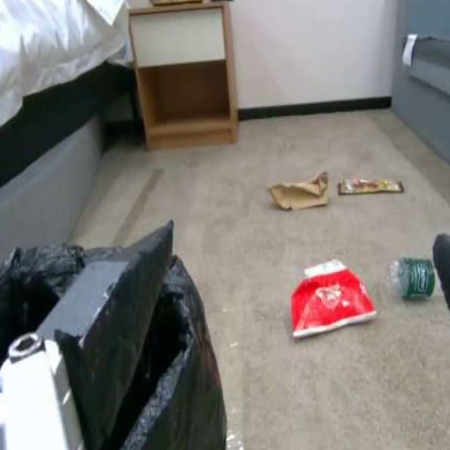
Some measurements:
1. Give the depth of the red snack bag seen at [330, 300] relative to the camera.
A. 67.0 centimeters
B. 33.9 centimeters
A
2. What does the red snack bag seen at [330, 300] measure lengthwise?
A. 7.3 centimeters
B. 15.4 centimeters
B
